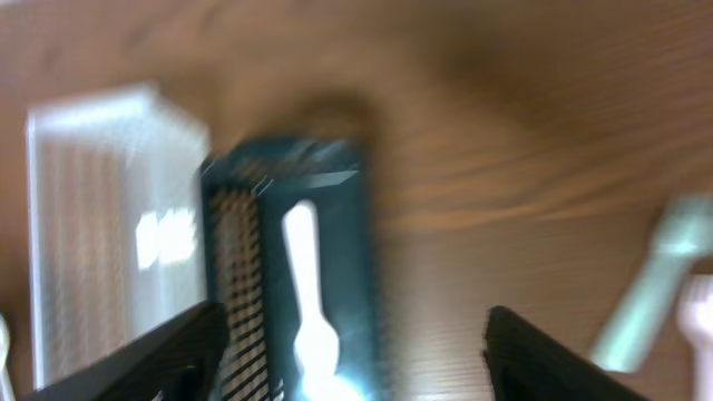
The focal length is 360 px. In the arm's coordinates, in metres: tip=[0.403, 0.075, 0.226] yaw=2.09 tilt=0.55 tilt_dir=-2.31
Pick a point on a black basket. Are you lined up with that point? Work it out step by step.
Black basket: pixel (283, 170)
Spot straight below the gripper: (402, 261)
Gap right in the image ≈ -0.101 m
Gap up in the image ≈ 0.080 m
Image right, in the arm's axes = (cos(yaw), sin(yaw)) = (cos(2.09), sin(2.09)) = (-0.496, 0.868)
Image up, in the arm's axes = (-sin(yaw), cos(yaw)) = (-0.868, -0.496)
Move = gap right * image right + gap up * image up = -0.101 * (-0.496, 0.868) + 0.080 * (-0.868, -0.496) = (-0.019, -0.127) m
Goal = tip + move = (0.403, 0.075) + (-0.019, -0.127) = (0.384, -0.052) m
Length of the move = sqrt((-0.019)^2 + (-0.127)^2) = 0.128 m
Lined up (within 0.02 m)? 0.128 >= 0.02, so no
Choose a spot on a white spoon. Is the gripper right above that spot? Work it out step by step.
White spoon: pixel (318, 339)
Spot straight below the gripper: (402, 261)
Gap right in the image ≈ -0.078 m
Gap up in the image ≈ -0.072 m
Image right, in the arm's axes = (cos(yaw), sin(yaw)) = (cos(2.09), sin(2.09)) = (-0.496, 0.868)
Image up, in the arm's axes = (-sin(yaw), cos(yaw)) = (-0.868, -0.496)
Move = gap right * image right + gap up * image up = -0.078 * (-0.496, 0.868) + (-0.072) * (-0.868, -0.496) = (0.101, -0.032) m
Goal = tip + move = (0.403, 0.075) + (0.101, -0.032) = (0.504, 0.043) m
Length of the move = sqrt(0.101^2 + (-0.032)^2) = 0.106 m
Lined up (within 0.02 m)? 0.106 >= 0.02, so no
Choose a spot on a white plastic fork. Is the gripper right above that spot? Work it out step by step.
White plastic fork: pixel (689, 328)
Spot straight below the gripper: (402, 261)
Gap right in the image ≈ 0.223 m
Gap up in the image ≈ -0.048 m
Image right, in the arm's axes = (cos(yaw), sin(yaw)) = (cos(2.09), sin(2.09)) = (-0.496, 0.868)
Image up, in the arm's axes = (-sin(yaw), cos(yaw)) = (-0.868, -0.496)
Move = gap right * image right + gap up * image up = 0.223 * (-0.496, 0.868) + (-0.048) * (-0.868, -0.496) = (-0.069, 0.217) m
Goal = tip + move = (0.403, 0.075) + (-0.069, 0.217) = (0.334, 0.292) m
Length of the move = sqrt((-0.069)^2 + 0.217^2) = 0.228 m
Lined up (within 0.02 m)? 0.228 >= 0.02, so no
